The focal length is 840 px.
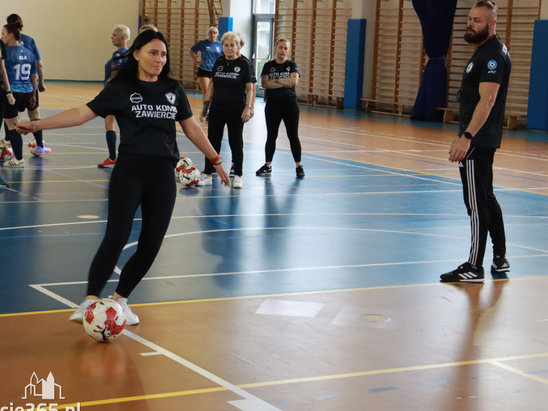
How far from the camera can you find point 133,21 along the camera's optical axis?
3169 centimetres

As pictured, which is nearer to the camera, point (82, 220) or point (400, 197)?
point (82, 220)

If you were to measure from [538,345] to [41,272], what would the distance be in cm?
317

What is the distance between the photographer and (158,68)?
4291mm

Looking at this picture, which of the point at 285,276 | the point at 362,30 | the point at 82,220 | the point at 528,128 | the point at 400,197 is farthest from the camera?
the point at 362,30

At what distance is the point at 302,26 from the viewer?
24577 mm

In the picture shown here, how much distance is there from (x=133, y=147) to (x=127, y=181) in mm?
182

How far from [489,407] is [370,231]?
385 centimetres

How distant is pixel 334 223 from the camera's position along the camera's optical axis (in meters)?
7.68

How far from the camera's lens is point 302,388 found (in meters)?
3.70

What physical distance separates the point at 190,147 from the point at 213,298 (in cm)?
802

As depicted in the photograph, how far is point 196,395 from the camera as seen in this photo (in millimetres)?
3568

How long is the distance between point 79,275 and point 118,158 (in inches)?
60.3

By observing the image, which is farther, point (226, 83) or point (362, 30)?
point (362, 30)

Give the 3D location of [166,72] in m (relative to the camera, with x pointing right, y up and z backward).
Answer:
(-0.57, 0.71, -4.49)

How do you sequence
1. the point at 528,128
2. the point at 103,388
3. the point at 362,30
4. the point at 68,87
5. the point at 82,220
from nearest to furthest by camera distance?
1. the point at 103,388
2. the point at 82,220
3. the point at 528,128
4. the point at 362,30
5. the point at 68,87

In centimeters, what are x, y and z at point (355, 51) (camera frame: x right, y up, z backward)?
(219, 412, -2233)

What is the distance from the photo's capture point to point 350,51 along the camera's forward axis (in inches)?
885

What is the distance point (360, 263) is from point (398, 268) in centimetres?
29

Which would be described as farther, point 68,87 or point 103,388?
point 68,87

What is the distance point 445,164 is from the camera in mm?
12480

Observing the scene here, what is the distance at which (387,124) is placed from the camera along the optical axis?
1888 centimetres

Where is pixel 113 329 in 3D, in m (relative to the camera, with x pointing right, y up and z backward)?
(-0.80, -0.62, -4.18)
